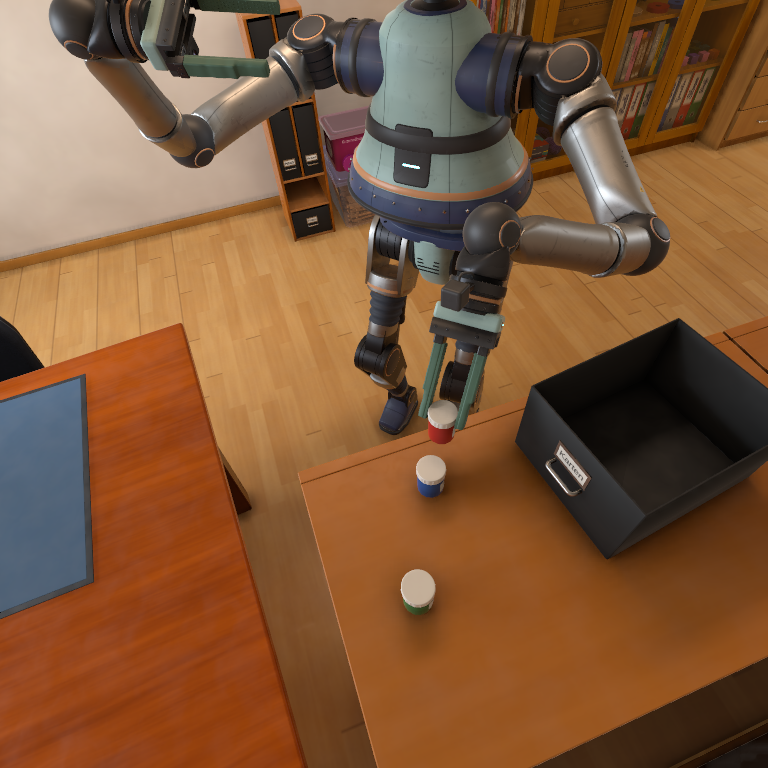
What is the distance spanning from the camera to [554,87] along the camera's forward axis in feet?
2.467

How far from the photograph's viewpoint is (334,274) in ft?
7.927

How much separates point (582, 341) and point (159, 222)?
224.3 cm

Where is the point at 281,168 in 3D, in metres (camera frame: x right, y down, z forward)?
(-0.475, -0.998, 2.286)

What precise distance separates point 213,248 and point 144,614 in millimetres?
2196

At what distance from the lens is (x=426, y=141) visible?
0.876m

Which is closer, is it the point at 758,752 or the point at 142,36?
the point at 142,36

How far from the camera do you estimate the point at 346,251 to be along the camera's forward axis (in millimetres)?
2521

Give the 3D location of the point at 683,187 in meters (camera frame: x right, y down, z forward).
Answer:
(1.641, -1.077, 2.703)

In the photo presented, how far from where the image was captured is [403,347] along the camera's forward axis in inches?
82.67

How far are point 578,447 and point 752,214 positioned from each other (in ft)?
8.998

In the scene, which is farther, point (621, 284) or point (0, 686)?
point (621, 284)

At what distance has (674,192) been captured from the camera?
268.0 cm

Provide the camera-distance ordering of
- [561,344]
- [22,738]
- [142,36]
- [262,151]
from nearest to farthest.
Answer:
[142,36] < [22,738] < [561,344] < [262,151]

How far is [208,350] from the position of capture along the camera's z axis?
2151mm

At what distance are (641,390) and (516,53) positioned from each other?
1.812ft

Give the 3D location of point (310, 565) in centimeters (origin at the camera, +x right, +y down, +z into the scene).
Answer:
(-23.2, 57.4, 155.9)

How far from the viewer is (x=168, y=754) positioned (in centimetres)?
64.5

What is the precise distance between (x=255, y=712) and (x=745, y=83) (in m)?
3.540

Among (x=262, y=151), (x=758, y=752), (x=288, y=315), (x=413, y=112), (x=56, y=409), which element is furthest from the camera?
(x=262, y=151)

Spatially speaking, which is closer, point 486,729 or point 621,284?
point 486,729

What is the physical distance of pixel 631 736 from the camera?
125.2cm

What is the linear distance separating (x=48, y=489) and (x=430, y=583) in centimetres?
74.2
